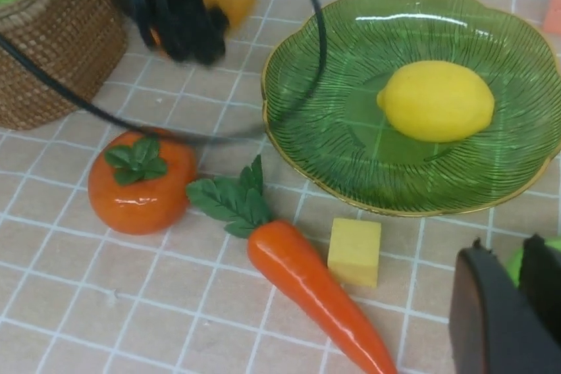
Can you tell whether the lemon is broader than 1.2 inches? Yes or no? yes
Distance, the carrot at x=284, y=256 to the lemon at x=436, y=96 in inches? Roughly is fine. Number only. 7
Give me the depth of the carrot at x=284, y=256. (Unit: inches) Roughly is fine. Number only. 16
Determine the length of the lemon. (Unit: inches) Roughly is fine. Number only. 4
